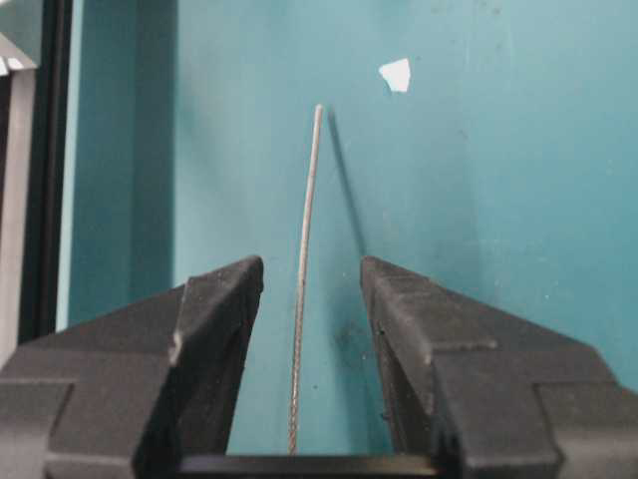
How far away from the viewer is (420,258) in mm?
199

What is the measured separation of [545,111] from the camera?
8.05 inches

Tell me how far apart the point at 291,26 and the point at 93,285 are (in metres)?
0.107

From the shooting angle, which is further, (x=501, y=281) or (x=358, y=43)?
(x=358, y=43)

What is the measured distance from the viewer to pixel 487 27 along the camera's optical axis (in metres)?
0.212

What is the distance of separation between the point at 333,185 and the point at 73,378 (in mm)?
138

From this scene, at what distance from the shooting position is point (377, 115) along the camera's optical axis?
0.210 m

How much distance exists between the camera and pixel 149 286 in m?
0.206

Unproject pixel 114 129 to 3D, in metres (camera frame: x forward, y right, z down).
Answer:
(0.208, -0.064, -0.038)

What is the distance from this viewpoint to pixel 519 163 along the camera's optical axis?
20.2 cm

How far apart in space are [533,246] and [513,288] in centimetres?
1.4

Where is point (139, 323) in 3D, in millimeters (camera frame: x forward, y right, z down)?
(95, -26, 11)

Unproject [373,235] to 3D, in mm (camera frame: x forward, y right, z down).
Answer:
(202, 18, -4)

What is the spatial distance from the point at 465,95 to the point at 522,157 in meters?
0.027

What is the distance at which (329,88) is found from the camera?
0.213m

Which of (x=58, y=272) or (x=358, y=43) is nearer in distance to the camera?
(x=58, y=272)

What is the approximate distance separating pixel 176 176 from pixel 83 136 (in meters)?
0.032

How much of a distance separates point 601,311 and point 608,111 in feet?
0.207

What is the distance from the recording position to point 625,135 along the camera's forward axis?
7.88 inches

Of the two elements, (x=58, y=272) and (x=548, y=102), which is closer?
(x=58, y=272)

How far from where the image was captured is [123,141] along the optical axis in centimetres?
21.1
